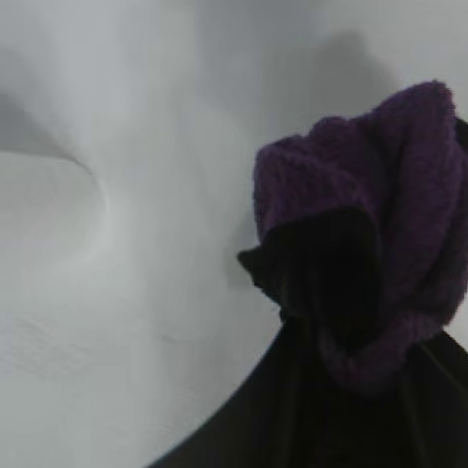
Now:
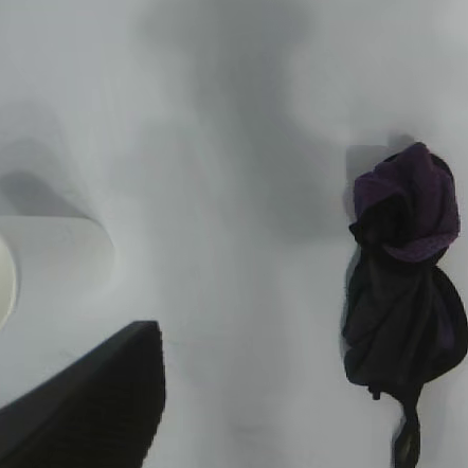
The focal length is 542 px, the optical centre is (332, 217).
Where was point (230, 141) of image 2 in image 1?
[286, 84]
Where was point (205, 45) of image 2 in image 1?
out of view
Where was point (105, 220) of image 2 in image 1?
[98, 163]
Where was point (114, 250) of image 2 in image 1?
[106, 204]
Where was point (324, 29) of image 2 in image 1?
out of view
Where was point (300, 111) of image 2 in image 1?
[393, 57]
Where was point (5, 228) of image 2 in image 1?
out of view
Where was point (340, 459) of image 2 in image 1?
out of view
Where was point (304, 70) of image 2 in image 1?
out of view
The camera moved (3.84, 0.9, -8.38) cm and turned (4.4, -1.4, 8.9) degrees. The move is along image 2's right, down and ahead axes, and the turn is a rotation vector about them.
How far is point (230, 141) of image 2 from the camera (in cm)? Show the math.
In image 1: (286, 84)
Lens distortion: small
Without the rotation = (286, 84) rotated by (-4.4, 1.4, -8.9) degrees = (283, 135)
Disparity in x = 283 − 230 = 53 px
Pixels from centre = 283 − 332 = -49 px
Depth = (focal length × move right − pixels from centre × move ahead) / disparity = (542 × 3.84 − (-49) × (-8.38)) / 53 = (2081.28 − 410.62) / 53 = 1670.66 / 53 = 31.5 cm
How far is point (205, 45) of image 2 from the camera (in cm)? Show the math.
In image 1: out of view, so can't triangulate
Estimated depth ≈ 31.9 cm
